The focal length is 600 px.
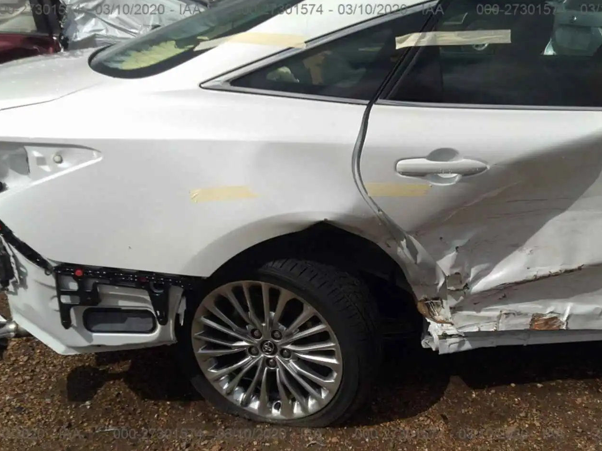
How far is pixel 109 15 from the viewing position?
239 inches

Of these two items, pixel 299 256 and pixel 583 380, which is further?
pixel 583 380

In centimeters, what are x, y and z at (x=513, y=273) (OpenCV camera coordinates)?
(78, 18, 217)

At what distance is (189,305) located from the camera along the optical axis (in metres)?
2.29

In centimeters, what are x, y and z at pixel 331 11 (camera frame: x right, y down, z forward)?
(11, -74, 213)

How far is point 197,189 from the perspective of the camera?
2004 mm

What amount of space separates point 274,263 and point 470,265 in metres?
0.71

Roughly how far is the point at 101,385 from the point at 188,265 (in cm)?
101

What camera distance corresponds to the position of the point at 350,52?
2093 mm

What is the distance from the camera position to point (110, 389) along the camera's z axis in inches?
107

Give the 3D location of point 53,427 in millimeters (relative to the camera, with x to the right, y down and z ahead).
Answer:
(-1006, 827, 2504)

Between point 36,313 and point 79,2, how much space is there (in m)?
4.55

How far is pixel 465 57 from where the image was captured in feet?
6.92

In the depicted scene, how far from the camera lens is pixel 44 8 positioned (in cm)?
569

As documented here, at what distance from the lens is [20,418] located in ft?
8.40

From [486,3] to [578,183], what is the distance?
71 centimetres

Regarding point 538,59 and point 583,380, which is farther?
point 583,380

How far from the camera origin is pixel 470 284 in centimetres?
219

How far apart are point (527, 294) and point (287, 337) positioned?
92cm

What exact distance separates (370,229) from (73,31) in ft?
15.8
